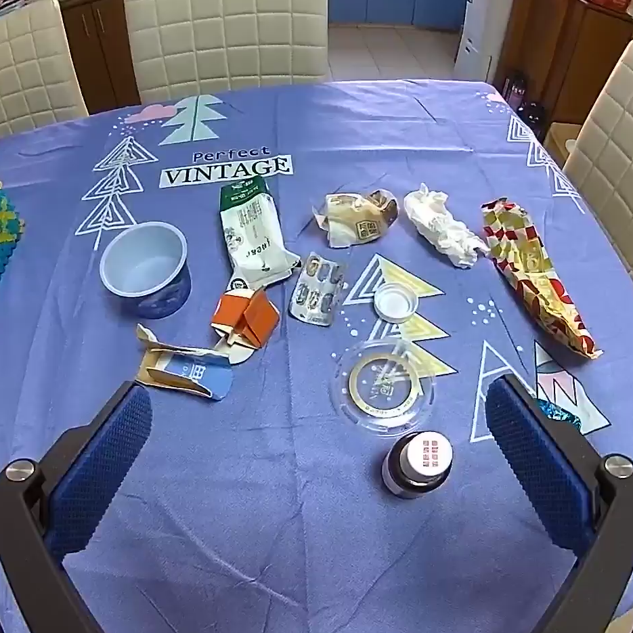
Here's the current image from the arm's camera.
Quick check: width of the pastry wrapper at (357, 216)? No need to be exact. 53mm or so.
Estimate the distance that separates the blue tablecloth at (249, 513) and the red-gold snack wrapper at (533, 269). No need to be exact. roughly 355mm
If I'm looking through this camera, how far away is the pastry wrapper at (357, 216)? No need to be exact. The pastry wrapper at (357, 216) sits about 405mm away.
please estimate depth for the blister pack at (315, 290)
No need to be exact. I'd estimate 393mm.
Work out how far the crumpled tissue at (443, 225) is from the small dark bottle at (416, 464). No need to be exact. My estimate is 243mm.
